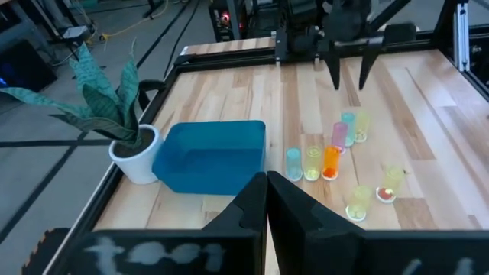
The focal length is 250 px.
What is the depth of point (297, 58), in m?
0.690
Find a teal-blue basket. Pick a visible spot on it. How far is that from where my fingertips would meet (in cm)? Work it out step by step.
Where the fingertips would meet: at (269, 183), depth: about 11.0 cm
Teal-blue basket: at (209, 160), depth: about 48.8 cm
Forward = object depth - fingertip depth = 48.8 - 11.0 = 37.8 cm
Right of the fingertips: about -8.2 cm
Down from the fingertips: about 2.1 cm
Distance = sqrt(forward^2 + right^2 + down^2) = sqrt(37.8^2 + (-8.2)^2 + 2.1^2) = 38.7 cm
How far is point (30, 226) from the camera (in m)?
1.483
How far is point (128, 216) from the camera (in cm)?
42.6
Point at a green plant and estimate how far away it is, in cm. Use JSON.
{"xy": [97, 118], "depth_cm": 34.0}
